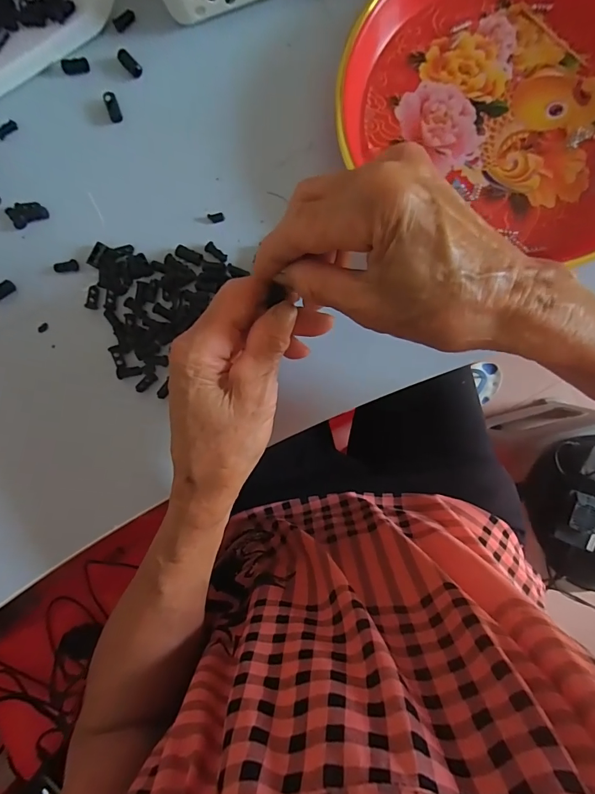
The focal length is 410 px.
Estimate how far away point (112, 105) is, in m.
0.294
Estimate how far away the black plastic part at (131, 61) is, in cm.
30.0
